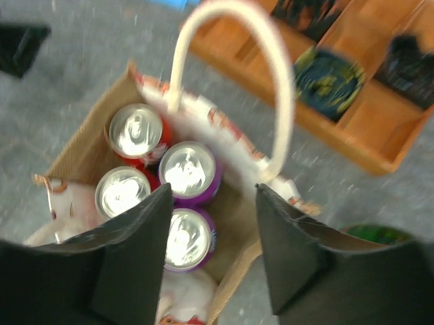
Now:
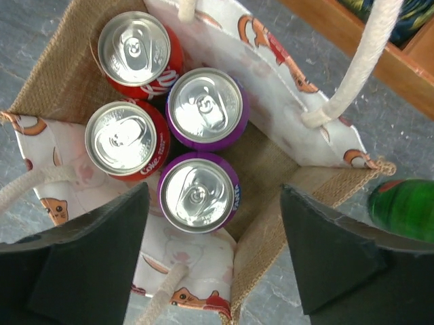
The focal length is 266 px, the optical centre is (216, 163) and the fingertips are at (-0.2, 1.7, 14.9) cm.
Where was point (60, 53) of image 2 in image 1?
[84, 134]
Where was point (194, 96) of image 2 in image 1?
[180, 162]
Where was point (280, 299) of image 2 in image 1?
out of view
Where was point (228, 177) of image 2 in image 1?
[206, 224]
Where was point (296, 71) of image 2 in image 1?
[249, 144]
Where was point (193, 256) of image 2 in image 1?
[178, 293]
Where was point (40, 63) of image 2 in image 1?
[70, 141]
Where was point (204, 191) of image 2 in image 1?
[186, 235]
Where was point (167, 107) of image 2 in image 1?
[159, 170]
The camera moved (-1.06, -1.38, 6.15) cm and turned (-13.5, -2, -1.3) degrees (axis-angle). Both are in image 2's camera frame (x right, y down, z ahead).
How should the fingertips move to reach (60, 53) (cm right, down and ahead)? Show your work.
Same point in image 1: (84, 134)
Lens distortion: small
Corrected for the turn = (84, 134) rotated by (13.5, 2, 1.3) degrees = (90, 66)
Parallax in x = 90 − 60 = 30 px
Pixels from centre = 90 − 216 = -126 px
Depth = (focal length × move right − pixels from centre × move ahead) ÷ parallax = (266 × (-1.06) − (-126) × 6.15) ÷ 30 = (-281.96 − (-774.9)) ÷ 30 = 492.94 ÷ 30 = 16.4 cm
Right of the camera ≈ -9.8 cm
Down from the camera ≈ -6.9 cm
From the fingertips = (right, down, depth) − fingertips = (-9.8, -6.9, 16.4) − (-0.2, 1.7, 14.9) = (-9.6, -8.6, 1.5) cm
Between the fingers? no
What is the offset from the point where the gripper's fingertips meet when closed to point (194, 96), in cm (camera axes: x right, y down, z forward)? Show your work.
Same point in image 1: (180, 162)
Lens distortion: small
Corrected for the turn = (180, 162) rotated by (13.5, 2, 1.3) degrees = (189, 97)
Parallax in x = 189 − 194 = -5 px, too small to triangulate
Depth by eye ≈ 19.1 cm
Right of the camera = (x − centre x) × depth ÷ focal length = (194 − 216) × 19.1 ÷ 266 = -1.6 cm
Down from the camera = (y − centre y) × depth ÷ focal length = (96 − 163) × 19.1 ÷ 266 = -4.8 cm
From the fingertips = (right, down, depth) − fingertips = (-1.6, -4.8, 19.1) − (-0.2, 1.7, 14.9) = (-1.4, -6.5, 4.2) cm
Between the fingers? no
